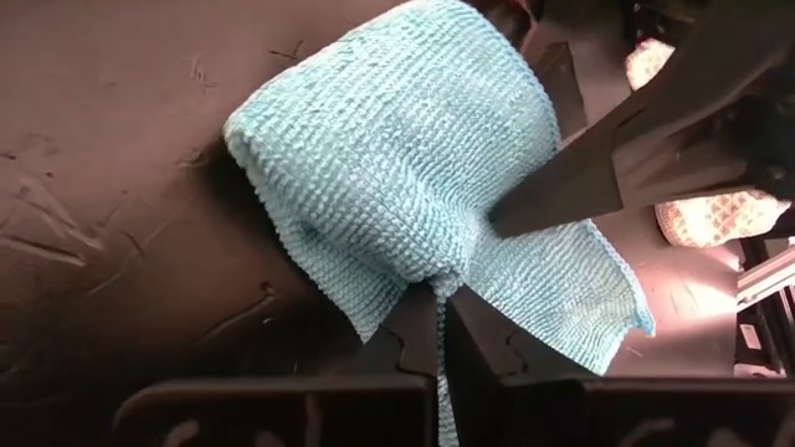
the teal cloth towel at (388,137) vertical displacement from fingertip boresight, wrist camera = up by 4.2 cm
the teal cloth towel along-axis offset from the gripper tips = 0.7 cm
left/right shift for the teal cloth towel = left by 1.3 cm
